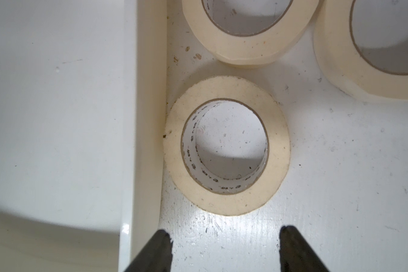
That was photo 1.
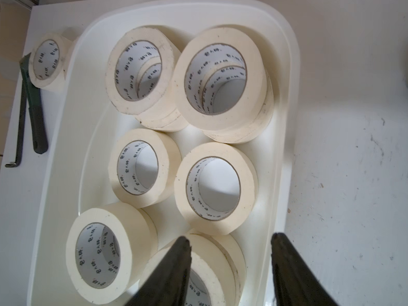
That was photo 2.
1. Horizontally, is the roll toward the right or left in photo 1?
right
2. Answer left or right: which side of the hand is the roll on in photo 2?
left
